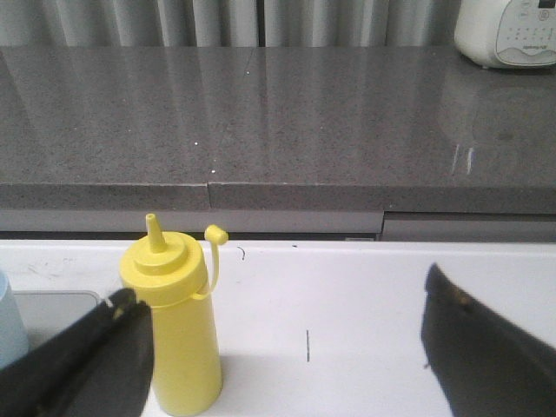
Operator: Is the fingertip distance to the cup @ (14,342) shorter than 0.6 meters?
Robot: yes
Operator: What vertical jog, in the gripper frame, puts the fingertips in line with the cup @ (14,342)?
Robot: down: 0.167 meters
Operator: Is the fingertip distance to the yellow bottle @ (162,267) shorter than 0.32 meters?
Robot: yes
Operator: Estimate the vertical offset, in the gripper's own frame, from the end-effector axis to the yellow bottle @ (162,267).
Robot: down: 0.077 meters
